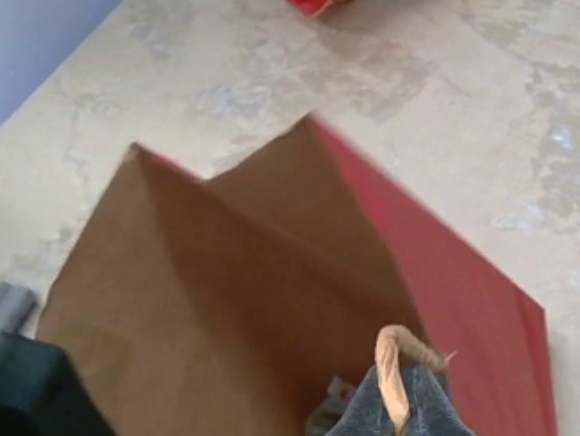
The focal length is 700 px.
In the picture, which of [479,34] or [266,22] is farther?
[266,22]

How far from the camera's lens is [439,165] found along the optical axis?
1.908ft

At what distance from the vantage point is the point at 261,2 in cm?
77.0

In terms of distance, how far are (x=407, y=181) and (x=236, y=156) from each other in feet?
0.56

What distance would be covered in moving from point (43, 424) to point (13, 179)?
62.3cm

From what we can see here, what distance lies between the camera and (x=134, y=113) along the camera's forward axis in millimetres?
747

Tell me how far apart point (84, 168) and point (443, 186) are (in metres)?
0.36

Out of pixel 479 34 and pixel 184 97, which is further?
pixel 184 97

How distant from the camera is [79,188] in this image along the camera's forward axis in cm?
71.9

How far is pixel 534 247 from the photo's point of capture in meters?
0.51

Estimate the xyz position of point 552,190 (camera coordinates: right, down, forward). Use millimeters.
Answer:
(204, -23, 530)

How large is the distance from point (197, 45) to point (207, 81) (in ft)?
0.18

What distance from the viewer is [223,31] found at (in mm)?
765

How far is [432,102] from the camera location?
0.62m

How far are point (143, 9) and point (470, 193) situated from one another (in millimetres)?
455

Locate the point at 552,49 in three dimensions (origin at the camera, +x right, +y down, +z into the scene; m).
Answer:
(0.228, -0.148, 0.604)

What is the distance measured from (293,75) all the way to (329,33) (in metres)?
0.06

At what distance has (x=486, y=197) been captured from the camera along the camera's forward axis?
0.55 metres

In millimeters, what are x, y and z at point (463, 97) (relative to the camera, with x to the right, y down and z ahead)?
(151, -105, 610)

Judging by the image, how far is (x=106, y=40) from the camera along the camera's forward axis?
2.713 ft
